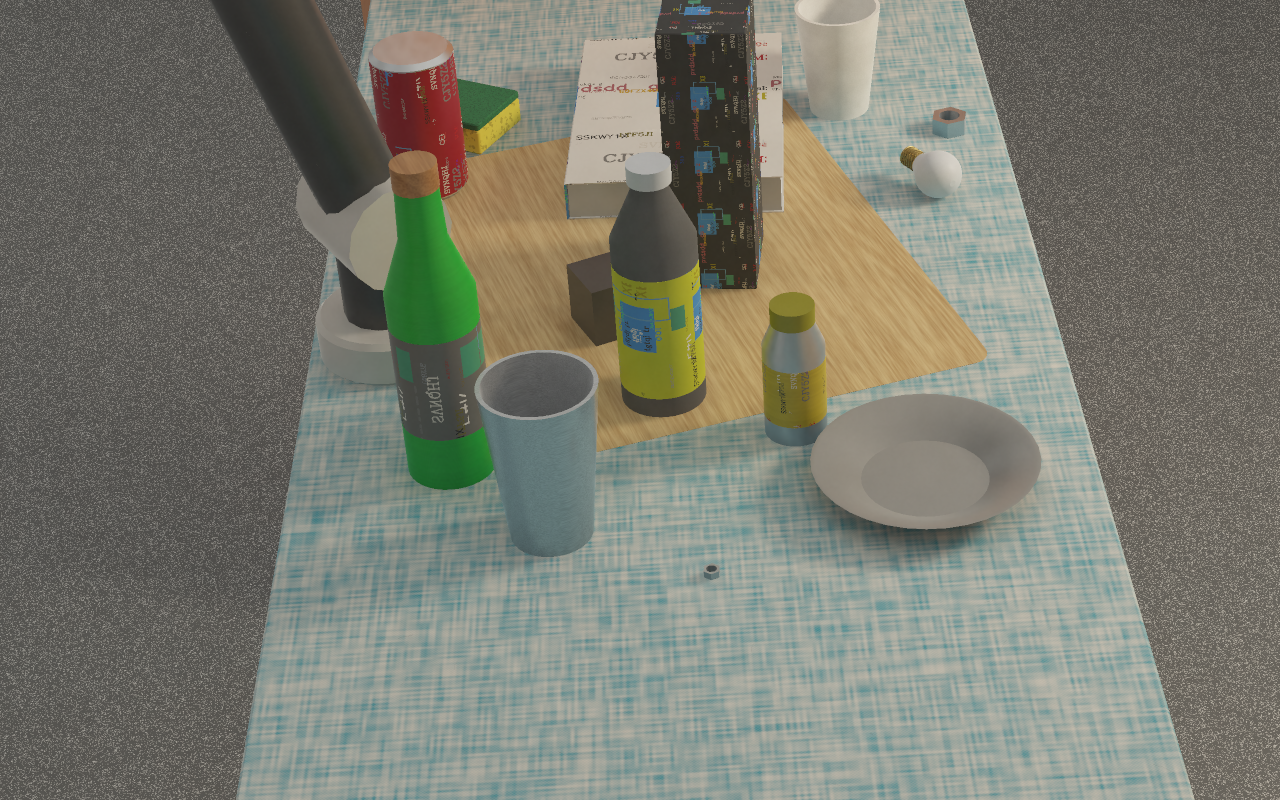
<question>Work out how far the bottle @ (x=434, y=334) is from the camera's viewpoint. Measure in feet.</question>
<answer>roughly 5.1 feet</answer>
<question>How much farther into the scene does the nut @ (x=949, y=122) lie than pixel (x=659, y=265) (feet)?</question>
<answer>roughly 1.2 feet</answer>
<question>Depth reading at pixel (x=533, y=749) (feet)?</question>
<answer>roughly 4.7 feet</answer>
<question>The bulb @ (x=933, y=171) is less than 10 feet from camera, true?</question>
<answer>yes</answer>
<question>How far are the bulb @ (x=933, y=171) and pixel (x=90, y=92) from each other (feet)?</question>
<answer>roughly 7.5 feet</answer>
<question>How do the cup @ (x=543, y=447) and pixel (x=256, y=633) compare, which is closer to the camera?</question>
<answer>the cup @ (x=543, y=447)</answer>
